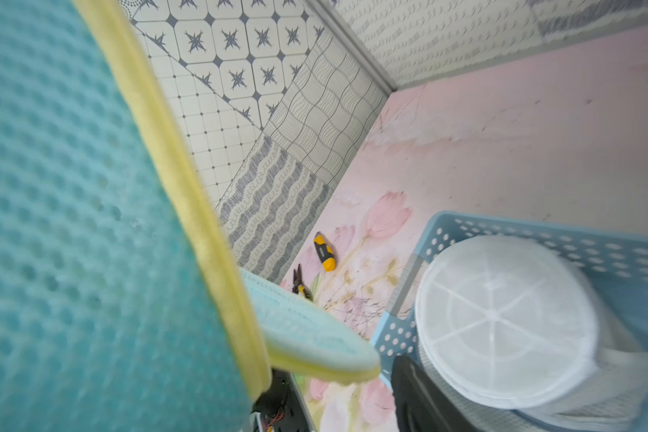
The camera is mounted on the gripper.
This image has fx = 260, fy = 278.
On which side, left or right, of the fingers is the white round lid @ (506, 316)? Right.
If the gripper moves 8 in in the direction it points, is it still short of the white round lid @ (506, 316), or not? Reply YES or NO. NO.
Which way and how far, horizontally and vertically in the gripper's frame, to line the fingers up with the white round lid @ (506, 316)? Right: 8.2 in, down: 4.5 in.
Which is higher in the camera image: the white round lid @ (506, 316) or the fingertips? The white round lid @ (506, 316).
